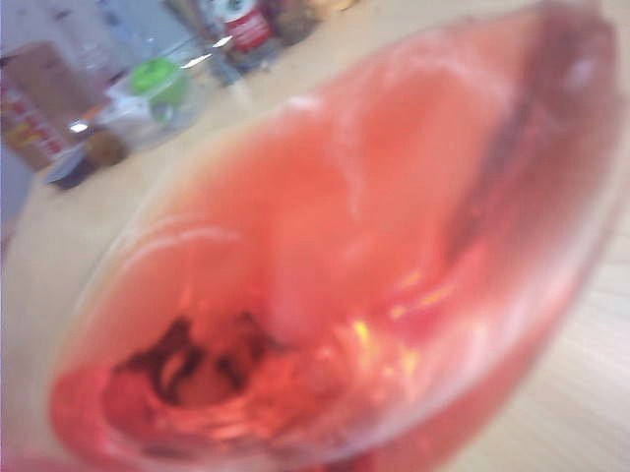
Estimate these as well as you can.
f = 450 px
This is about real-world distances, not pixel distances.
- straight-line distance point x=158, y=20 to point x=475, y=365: 0.799 m.
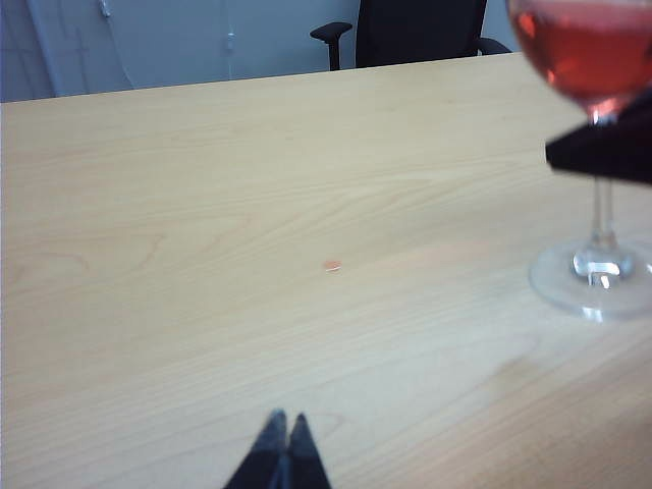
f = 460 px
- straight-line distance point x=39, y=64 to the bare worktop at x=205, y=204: 1.744 m.
